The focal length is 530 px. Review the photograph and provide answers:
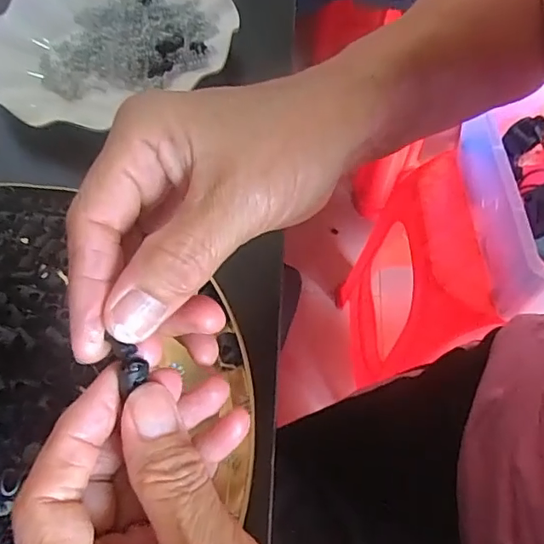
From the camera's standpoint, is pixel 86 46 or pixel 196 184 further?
pixel 86 46

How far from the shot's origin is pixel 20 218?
0.32 meters

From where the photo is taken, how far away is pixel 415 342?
2.173 ft

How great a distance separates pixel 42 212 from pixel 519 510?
12.87 inches

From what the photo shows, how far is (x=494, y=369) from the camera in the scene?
1.345 feet

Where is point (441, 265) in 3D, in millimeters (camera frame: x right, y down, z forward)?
(197, -8, 627)

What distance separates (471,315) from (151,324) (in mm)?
501

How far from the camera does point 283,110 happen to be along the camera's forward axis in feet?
0.61

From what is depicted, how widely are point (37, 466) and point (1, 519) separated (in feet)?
0.31

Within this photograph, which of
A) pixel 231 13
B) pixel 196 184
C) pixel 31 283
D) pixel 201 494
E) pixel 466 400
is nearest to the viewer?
pixel 201 494

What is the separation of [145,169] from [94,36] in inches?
11.02

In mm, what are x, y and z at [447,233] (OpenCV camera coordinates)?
(206, -45, 634)

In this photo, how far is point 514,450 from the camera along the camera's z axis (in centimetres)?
32.0

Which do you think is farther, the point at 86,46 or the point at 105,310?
the point at 86,46

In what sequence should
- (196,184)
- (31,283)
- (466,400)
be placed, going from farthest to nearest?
(466,400)
(31,283)
(196,184)

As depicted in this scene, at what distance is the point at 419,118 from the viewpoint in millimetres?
265

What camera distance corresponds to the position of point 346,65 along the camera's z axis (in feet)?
0.71

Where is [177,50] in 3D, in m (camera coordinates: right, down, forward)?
(-0.068, -0.158, 0.373)

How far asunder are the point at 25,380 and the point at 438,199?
52.8 cm

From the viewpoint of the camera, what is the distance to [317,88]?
0.20 m

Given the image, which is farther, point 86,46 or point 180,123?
point 86,46

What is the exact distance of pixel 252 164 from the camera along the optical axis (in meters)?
0.18

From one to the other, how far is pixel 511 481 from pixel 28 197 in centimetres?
33.5
